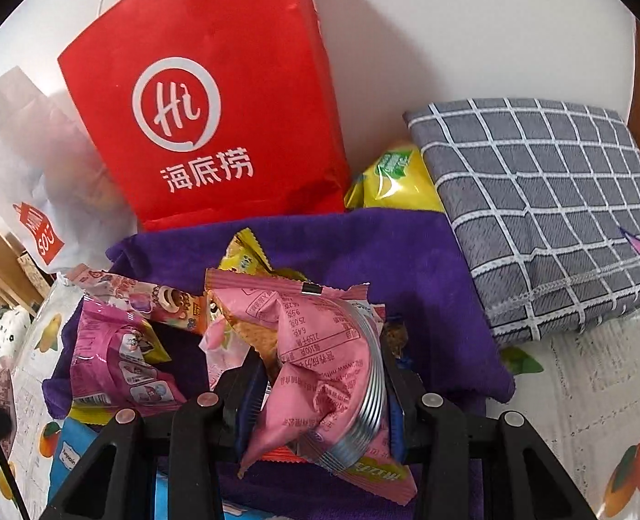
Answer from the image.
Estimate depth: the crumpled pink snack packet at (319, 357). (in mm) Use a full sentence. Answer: The camera is separated from the crumpled pink snack packet at (319, 357) by 81 mm.
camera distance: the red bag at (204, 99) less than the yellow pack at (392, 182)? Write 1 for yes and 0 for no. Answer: 1
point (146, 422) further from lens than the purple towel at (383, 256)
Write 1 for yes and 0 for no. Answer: 0
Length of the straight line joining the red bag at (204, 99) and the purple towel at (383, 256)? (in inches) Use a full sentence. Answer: The real-world distance between the red bag at (204, 99) and the purple towel at (383, 256) is approximately 7.2 in.
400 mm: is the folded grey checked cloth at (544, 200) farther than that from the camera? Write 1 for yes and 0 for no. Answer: 0
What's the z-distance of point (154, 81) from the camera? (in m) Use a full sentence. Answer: Point (154, 81) lies at roughly 0.158 m from the camera.
